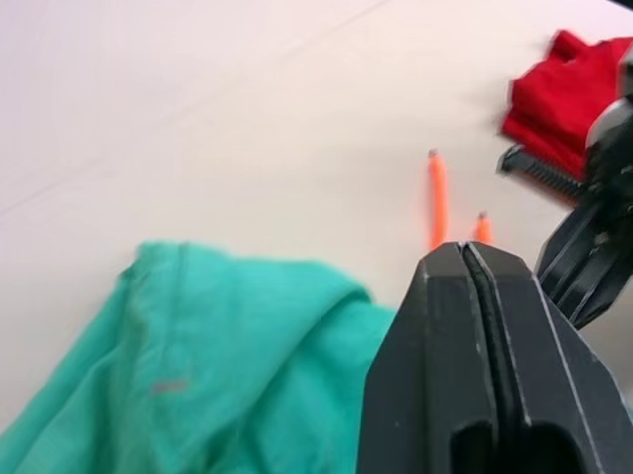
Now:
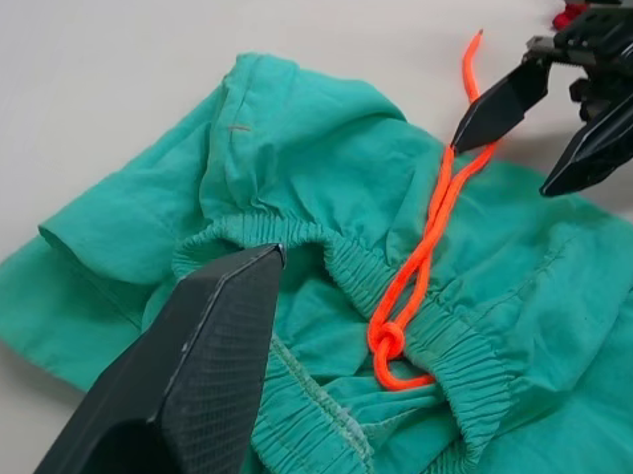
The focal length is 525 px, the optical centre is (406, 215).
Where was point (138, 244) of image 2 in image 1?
out of view
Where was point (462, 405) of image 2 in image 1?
out of view
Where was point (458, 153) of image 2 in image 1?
hidden
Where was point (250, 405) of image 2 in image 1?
on the gripper
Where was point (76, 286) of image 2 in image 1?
out of view
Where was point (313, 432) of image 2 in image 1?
out of view
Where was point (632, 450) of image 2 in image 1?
out of view
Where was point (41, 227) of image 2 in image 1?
out of view
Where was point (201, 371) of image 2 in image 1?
on the gripper
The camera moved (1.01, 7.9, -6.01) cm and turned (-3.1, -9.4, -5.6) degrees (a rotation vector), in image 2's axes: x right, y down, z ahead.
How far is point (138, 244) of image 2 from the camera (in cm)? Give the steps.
Same point in image 1: out of view, so can't triangulate
Depth ≈ 21.7 cm
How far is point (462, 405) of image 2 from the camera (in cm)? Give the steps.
Same point in image 1: out of view, so can't triangulate
Depth ≈ 18.3 cm
